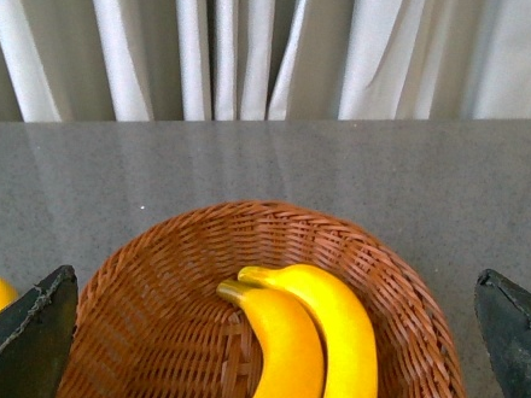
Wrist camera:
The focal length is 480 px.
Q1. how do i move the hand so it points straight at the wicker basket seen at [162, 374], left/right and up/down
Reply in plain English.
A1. Needs 2.3 inches to the left and 8.0 inches down to point at the wicker basket.

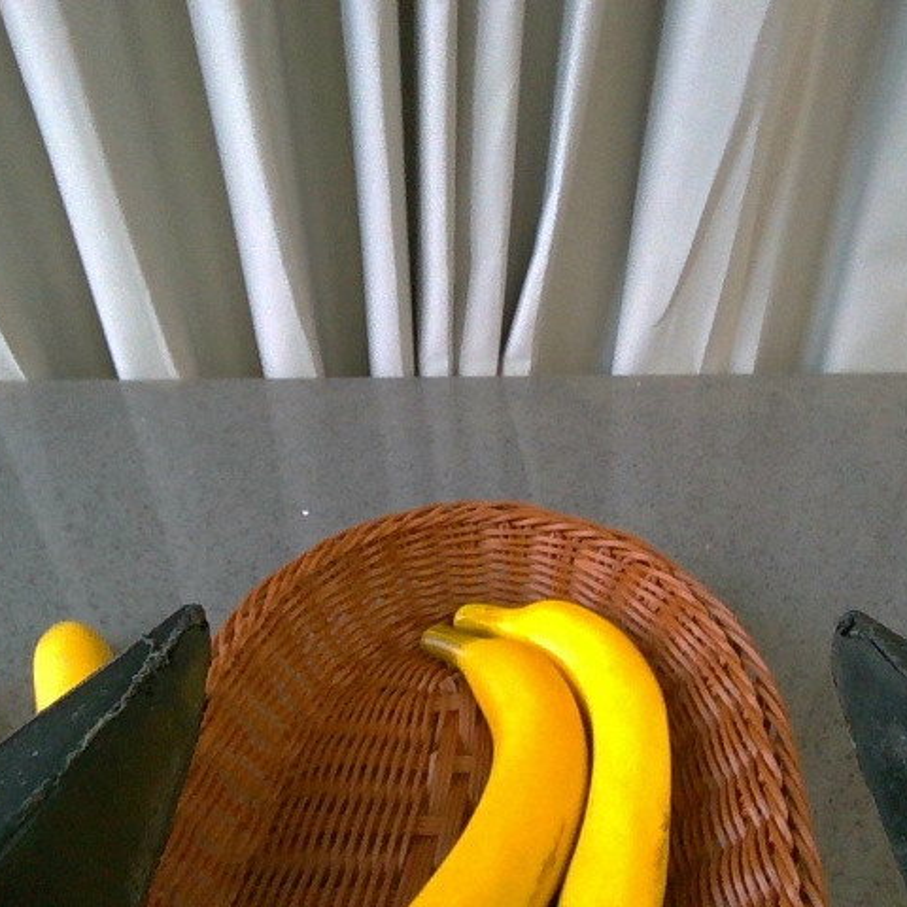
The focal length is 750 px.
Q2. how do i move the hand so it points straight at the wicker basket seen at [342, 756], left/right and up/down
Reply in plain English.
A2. Needs 2.4 inches to the left and 8.4 inches down to point at the wicker basket.

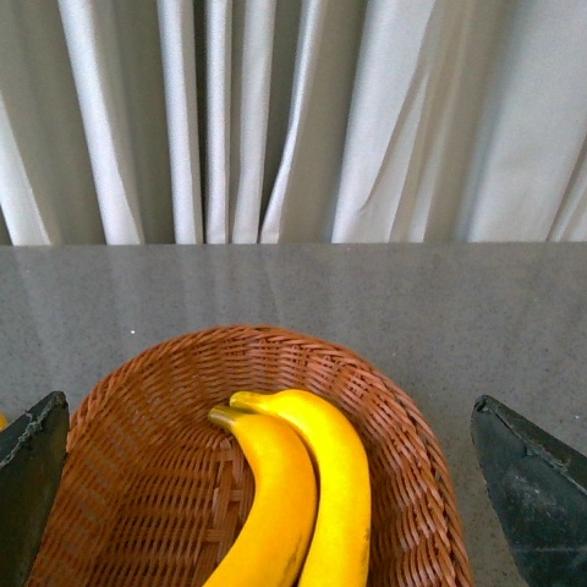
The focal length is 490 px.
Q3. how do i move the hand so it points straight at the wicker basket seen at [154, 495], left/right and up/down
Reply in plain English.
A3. Needs 2.4 inches to the left and 8.4 inches down to point at the wicker basket.

